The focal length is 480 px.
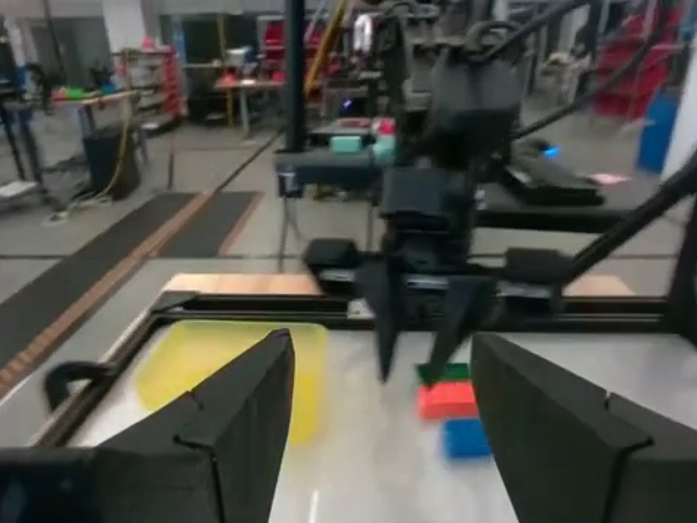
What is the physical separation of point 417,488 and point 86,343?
2003 millimetres

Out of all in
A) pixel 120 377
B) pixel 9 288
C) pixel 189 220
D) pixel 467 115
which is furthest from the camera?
pixel 189 220

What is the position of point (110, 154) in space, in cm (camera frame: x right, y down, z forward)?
(-187.6, -84.2, 371.7)

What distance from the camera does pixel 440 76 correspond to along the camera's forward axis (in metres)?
0.324

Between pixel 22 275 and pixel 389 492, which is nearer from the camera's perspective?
pixel 389 492

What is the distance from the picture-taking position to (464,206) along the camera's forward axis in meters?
0.312

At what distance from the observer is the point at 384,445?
469 millimetres

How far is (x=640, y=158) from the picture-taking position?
12.796 feet

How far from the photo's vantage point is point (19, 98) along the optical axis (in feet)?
11.895

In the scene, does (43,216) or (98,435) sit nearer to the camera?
(98,435)

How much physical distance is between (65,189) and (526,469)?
14.317 feet

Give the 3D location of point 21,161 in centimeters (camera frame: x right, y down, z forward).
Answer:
(-263.0, -80.2, 377.3)

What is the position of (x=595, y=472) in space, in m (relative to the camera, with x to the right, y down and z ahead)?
(0.033, 0.028, 0.063)

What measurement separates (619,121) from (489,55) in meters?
5.180

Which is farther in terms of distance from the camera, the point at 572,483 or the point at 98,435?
the point at 98,435

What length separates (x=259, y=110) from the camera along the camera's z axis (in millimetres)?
5325

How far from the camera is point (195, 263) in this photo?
2714 millimetres

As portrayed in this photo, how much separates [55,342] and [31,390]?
32.3 centimetres

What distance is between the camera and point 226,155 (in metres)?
4.801

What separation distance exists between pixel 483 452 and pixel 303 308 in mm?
341

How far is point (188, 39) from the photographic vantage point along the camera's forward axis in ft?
16.117

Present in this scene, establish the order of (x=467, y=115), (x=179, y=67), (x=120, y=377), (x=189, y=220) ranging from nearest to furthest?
(x=467, y=115) < (x=120, y=377) < (x=189, y=220) < (x=179, y=67)

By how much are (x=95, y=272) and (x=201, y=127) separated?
10.645ft
